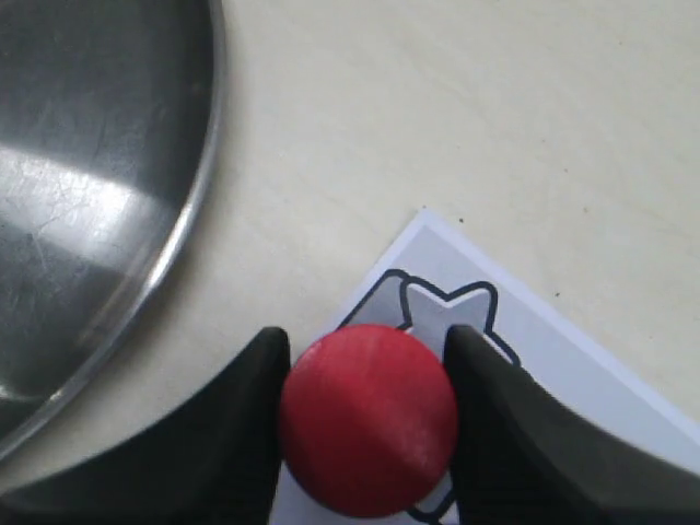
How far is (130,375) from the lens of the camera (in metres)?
0.153

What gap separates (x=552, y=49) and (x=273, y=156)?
0.326 feet

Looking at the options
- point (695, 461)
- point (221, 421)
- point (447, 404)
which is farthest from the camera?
point (695, 461)

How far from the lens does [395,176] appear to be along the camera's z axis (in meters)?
0.169

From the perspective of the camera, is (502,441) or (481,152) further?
(481,152)

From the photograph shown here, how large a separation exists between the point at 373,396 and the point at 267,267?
73 mm

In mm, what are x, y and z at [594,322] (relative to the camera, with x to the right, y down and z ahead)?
(72, 24, 158)

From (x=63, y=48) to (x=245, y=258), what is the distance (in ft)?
0.302

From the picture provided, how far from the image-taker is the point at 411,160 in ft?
0.560

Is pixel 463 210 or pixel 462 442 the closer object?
pixel 462 442

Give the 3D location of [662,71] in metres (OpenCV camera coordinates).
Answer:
(0.103, -0.056, 0.179)

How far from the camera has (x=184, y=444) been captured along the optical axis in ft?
0.231

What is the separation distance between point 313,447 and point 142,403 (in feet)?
0.250

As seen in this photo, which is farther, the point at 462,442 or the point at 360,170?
the point at 360,170

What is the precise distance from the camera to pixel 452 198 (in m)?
0.168

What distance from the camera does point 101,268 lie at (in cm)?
15.7

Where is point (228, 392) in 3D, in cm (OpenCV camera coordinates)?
(-1.9, 2.4, 8.7)

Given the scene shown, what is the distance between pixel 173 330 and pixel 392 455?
8.6cm

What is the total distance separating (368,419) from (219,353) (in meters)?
0.072

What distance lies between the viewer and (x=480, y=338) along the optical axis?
0.110 meters

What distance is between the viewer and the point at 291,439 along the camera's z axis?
0.098m

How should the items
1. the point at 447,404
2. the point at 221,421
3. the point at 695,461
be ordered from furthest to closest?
the point at 695,461 > the point at 447,404 > the point at 221,421

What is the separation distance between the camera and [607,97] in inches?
6.97
